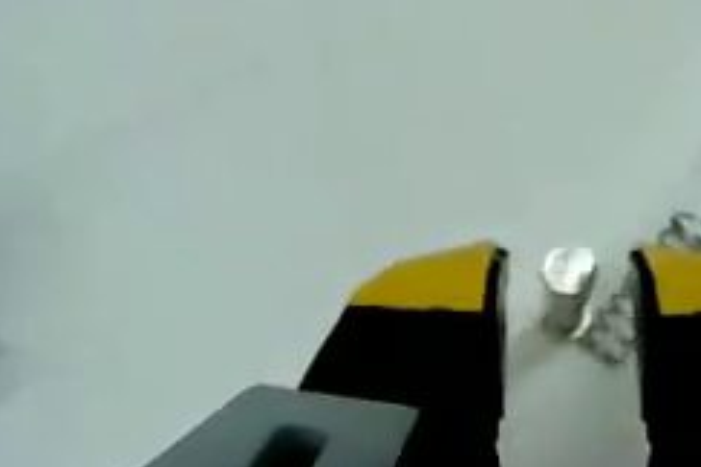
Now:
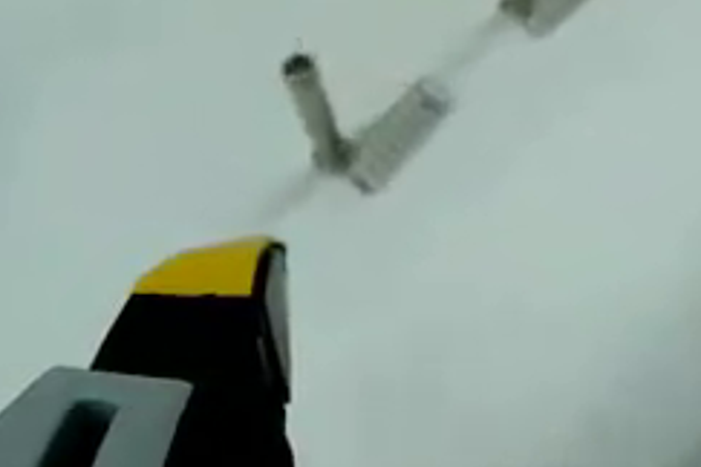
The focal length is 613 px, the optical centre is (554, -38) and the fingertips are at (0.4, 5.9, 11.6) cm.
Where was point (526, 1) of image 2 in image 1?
out of view
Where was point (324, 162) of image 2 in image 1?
[552, 327]
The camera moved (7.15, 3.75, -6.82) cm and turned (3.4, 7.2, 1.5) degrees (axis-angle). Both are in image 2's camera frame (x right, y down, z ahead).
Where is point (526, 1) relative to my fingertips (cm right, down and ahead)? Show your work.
Match in image 1: out of view, so can't triangulate
Estimated depth ≈ 27.7 cm
Right of the camera = (x - centre x) · depth / focal length = (526 - 554) · 27.7 / 613 = -1.3 cm
Down from the camera = (y - centre y) · depth / focal length = (1 - (-38)) · 27.7 / 613 = 1.8 cm
From the fingertips = (right, down, depth) - fingertips = (-1.3, 1.8, 27.7) - (0.4, 5.9, 11.6) = (-1.7, -4.1, 16.1) cm
Would closing now pinch that exact spot? no
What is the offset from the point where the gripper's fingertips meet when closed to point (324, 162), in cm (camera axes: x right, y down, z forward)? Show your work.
Match in image 1: (552, 327)
Lens distortion: too large to triangulate
Estimated depth ≈ 21.2 cm
Right of the camera ≈ -8.7 cm
Down from the camera ≈ 7.6 cm
From the fingertips = (right, down, depth) - fingertips = (-8.7, 7.6, 21.2) - (0.4, 5.9, 11.6) = (-9.1, 1.7, 9.6) cm
Would closing now pinch that exact spot? no
